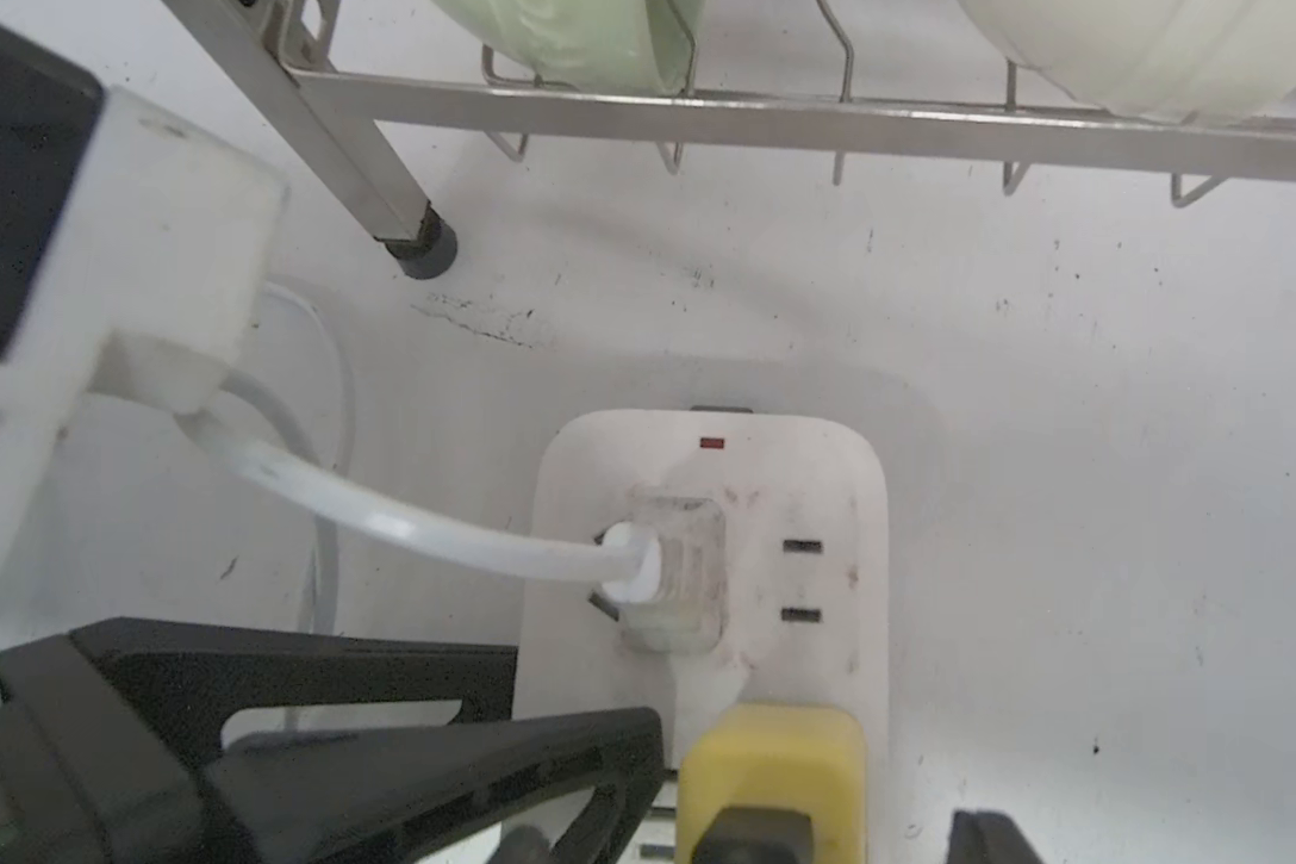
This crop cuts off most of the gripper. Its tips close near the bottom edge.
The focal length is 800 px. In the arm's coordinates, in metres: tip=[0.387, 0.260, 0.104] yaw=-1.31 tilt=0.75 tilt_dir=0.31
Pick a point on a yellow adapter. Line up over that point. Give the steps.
Yellow adapter: at (808, 768)
Spot straight below the gripper: (704, 786)
Gap right in the picture ≈ 0.018 m
Gap up in the picture ≈ 0.004 m
Picture right, in the arm's axes = (cos(yaw), sin(yaw)) = (cos(-1.31), sin(-1.31)) = (0.258, -0.966)
Picture up, in the arm's axes = (-sin(yaw), cos(yaw)) = (0.966, 0.258)
Move = gap right × picture right + gap up × picture up = 0.018 × (0.258, -0.966) + 0.004 × (0.966, 0.258) = (0.009, -0.016) m
Goal = tip + move = (0.387, 0.260) + (0.009, -0.016) = (0.396, 0.244) m
Distance to move = √(0.009² + (-0.016)²) = 0.018 m
Lined up to begin with (within 0.02 m)? 0.018 < 0.02, so yes
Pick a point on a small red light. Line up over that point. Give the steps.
Small red light: at (711, 443)
Spot straight below the gripper: (704, 786)
Gap right in the picture ≈ 0.003 m
Gap up in the picture ≈ 0.061 m
Picture right, in the arm's axes = (cos(yaw), sin(yaw)) = (cos(-1.31), sin(-1.31)) = (0.258, -0.966)
Picture up, in the arm's axes = (-sin(yaw), cos(yaw)) = (0.966, 0.258)
Move = gap right × picture right + gap up × picture up = 0.003 × (0.258, -0.966) + 0.061 × (0.966, 0.258) = (0.060, 0.013) m
Goal = tip + move = (0.387, 0.260) + (0.060, 0.013) = (0.447, 0.273) m
Distance to move = √(0.060² + 0.013²) = 0.061 m
Lined up to begin with (within 0.02 m)? 0.061 ≥ 0.02, so no
